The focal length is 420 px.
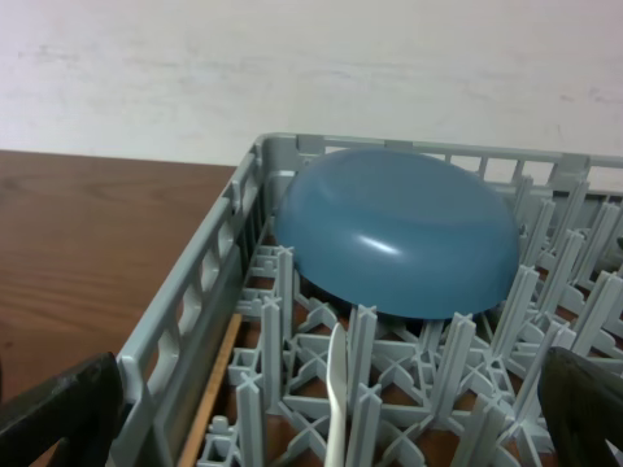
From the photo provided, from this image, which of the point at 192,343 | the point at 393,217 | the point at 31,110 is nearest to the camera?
the point at 192,343

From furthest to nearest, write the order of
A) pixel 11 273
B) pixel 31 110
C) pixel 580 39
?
1. pixel 31 110
2. pixel 580 39
3. pixel 11 273

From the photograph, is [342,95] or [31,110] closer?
[342,95]

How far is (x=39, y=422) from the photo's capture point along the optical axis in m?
0.069

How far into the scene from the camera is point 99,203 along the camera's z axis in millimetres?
511

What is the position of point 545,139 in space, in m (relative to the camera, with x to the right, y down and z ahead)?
(0.309, -0.124, 0.540)

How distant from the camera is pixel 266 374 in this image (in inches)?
10.08

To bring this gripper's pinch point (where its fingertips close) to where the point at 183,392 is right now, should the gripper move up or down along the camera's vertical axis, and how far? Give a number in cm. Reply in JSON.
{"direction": "down", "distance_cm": 5.4}

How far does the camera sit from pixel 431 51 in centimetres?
50.7

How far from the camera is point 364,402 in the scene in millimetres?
183

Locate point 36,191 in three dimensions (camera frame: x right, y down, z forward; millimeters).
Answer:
(-341, -52, 532)

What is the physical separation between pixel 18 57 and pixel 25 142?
12.1 centimetres

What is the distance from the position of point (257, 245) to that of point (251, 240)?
0.013 meters

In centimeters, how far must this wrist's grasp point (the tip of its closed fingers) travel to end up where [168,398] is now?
15.6

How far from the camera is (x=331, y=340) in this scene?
0.961ft

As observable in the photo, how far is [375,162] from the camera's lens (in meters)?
0.352

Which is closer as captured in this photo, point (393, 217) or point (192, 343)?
point (192, 343)

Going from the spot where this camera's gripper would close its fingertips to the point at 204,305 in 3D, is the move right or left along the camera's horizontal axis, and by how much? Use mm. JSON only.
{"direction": "left", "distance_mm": 72}

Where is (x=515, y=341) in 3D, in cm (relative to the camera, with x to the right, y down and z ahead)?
(14.7, 7.8, 29.7)

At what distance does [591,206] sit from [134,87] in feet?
1.918

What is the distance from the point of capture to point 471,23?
1.603 feet

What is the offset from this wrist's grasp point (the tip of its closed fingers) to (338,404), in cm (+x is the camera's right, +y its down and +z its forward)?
(1.3, 6.8, 15.7)

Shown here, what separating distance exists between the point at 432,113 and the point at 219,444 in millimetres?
459

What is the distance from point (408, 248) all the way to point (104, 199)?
1.337 feet

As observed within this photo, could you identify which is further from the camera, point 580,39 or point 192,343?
point 580,39

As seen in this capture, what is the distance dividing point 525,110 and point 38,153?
69.1 cm

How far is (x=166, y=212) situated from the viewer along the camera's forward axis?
498 millimetres
